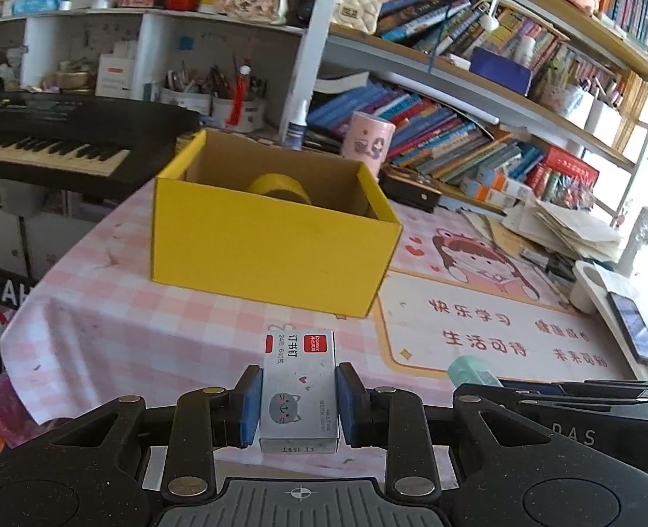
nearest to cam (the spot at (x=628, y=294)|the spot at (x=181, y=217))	The spot at (x=181, y=217).
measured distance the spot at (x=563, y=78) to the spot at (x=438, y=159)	0.40 m.
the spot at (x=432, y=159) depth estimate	0.91 m.
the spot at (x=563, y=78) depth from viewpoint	0.73 m.
